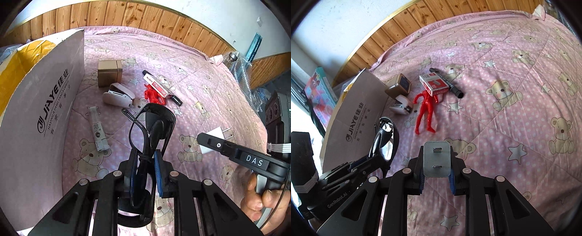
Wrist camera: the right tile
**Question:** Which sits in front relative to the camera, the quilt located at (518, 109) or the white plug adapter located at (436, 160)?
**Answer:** the white plug adapter

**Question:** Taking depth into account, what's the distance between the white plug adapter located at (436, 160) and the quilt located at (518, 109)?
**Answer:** Close to 14.5 centimetres.

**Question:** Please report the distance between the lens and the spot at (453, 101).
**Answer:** It's roughly 20.4 centimetres from the lens.

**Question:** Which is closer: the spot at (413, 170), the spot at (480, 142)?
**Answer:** The spot at (413, 170) is nearer.

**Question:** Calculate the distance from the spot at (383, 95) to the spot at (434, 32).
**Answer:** I'd say 41.1 centimetres.

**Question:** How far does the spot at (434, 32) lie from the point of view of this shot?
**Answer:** Depth: 43.5 centimetres.

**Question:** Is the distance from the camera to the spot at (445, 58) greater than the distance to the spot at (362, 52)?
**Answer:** No

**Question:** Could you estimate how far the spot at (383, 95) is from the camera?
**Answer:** It's 32.2 centimetres away.

